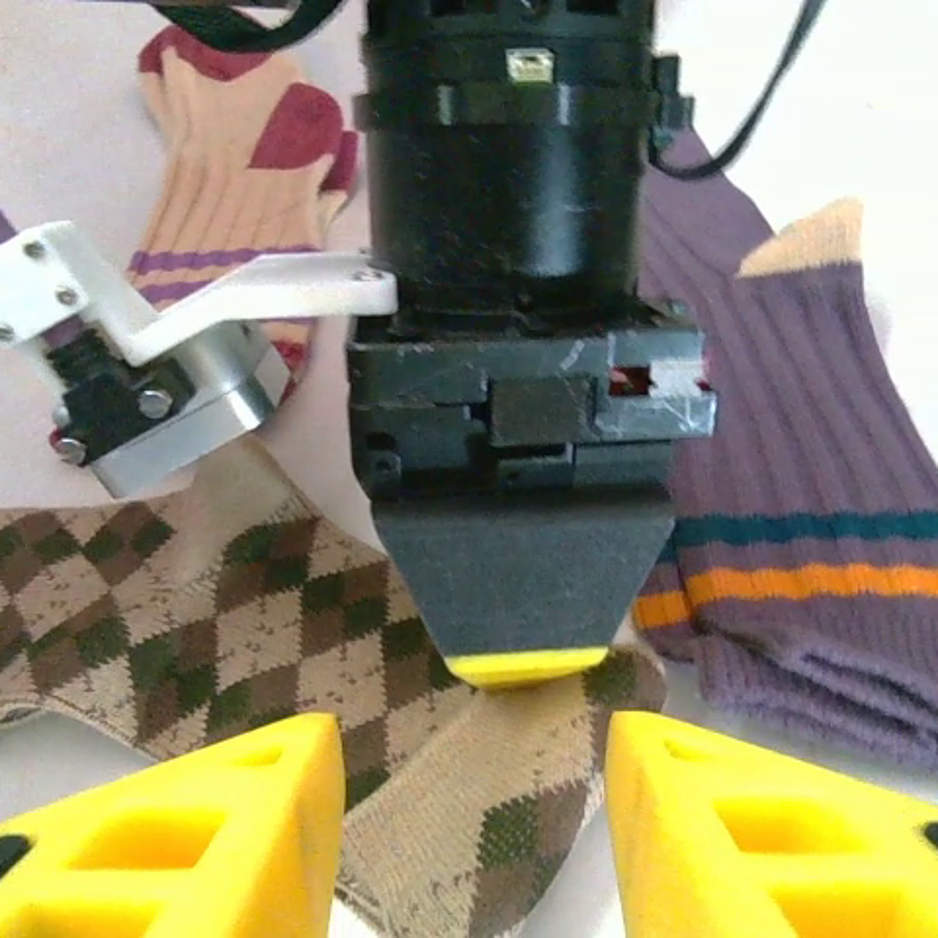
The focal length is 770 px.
(1) How far ahead of the fingertips is the brown-tan checkered fabric sock located at (x=182, y=620), measured along the gripper's pointing direction? Give it in inches.
Solution: That'd be 4.3 inches.
(2) How far does the brown-tan checkered fabric sock located at (x=182, y=620) sit to either side of the jaws? Give it in inches.
Solution: About 3.2 inches to the left, I think.
(3) Distance of the purple ribbed sock located at (x=835, y=595) from the gripper fingertips? Give it in inches.
Solution: Around 5.8 inches, I'd say.
